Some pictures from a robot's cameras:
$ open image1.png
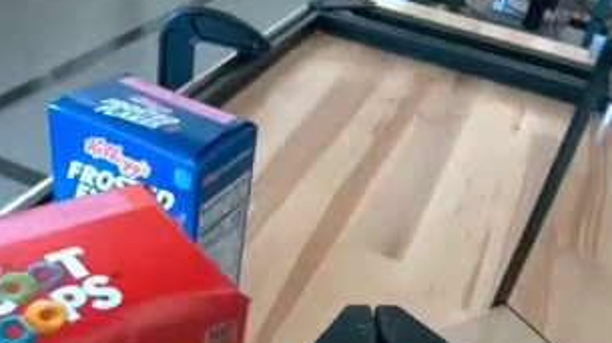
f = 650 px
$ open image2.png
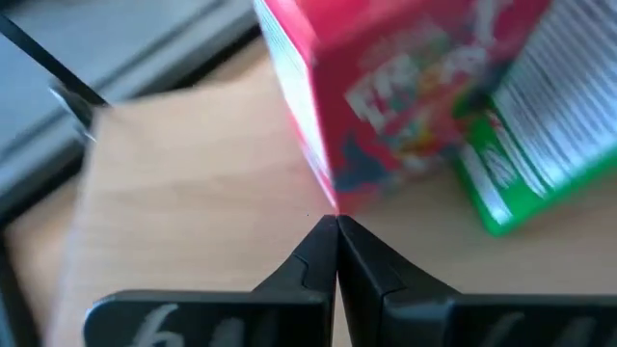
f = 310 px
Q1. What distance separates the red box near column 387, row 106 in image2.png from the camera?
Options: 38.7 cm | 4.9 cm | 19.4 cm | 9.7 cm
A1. 9.7 cm

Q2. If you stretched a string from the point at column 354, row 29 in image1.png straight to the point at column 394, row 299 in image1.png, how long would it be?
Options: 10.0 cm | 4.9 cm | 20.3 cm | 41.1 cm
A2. 41.1 cm

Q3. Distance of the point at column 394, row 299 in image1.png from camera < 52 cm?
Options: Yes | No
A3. Yes

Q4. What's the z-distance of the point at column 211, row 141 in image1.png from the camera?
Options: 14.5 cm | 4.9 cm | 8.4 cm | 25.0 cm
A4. 25.0 cm

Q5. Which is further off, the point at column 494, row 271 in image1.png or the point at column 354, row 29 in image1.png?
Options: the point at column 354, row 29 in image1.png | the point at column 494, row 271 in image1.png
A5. the point at column 354, row 29 in image1.png

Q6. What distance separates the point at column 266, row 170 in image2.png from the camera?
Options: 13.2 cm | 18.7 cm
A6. 18.7 cm

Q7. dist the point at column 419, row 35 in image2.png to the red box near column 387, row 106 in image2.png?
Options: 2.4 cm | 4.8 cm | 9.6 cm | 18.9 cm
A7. 2.4 cm

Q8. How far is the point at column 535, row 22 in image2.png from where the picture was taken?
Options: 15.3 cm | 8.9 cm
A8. 8.9 cm

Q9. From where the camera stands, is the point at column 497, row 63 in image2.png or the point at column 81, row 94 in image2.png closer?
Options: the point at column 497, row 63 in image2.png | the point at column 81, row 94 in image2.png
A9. the point at column 497, row 63 in image2.png

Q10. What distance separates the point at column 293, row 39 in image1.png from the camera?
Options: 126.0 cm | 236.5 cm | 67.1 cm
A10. 67.1 cm

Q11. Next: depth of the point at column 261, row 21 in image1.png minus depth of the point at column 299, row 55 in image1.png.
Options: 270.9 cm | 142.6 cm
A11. 270.9 cm

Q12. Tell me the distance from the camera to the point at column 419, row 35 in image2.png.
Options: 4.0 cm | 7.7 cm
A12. 7.7 cm

